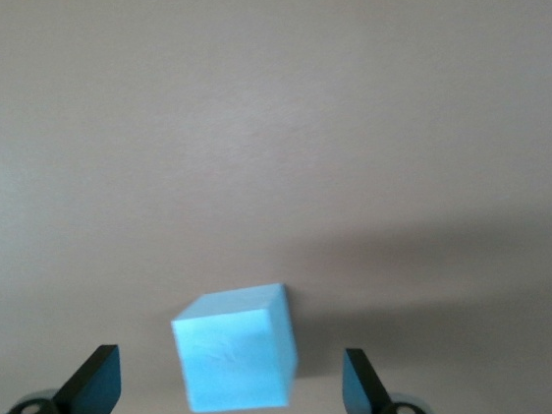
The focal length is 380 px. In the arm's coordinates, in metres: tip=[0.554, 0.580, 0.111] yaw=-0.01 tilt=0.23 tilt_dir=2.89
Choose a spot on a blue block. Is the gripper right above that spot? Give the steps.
Blue block: at (236, 350)
Spot straight below the gripper: (265, 308)
Offset right in the picture: about -0.018 m
Offset up in the picture: about -0.025 m
Picture right, in the arm's axes = (cos(yaw), sin(yaw)) = (cos(-0.01), sin(-0.01)) = (1.000, -0.010)
Picture up, in the arm's axes = (-sin(yaw), cos(yaw)) = (0.010, 1.000)
Move = offset right * picture right + offset up * picture up = -0.018 * (1.000, -0.010) + (-0.025) * (0.010, 1.000) = (-0.018, -0.025) m
New position = tip + move = (0.554, 0.580) + (-0.018, -0.025) = (0.536, 0.555) m
Distance to move = sqrt((-0.018)^2 + (-0.025)^2) = 0.031 m
Lined up (within 0.02 m)? 0.031 >= 0.02, so no
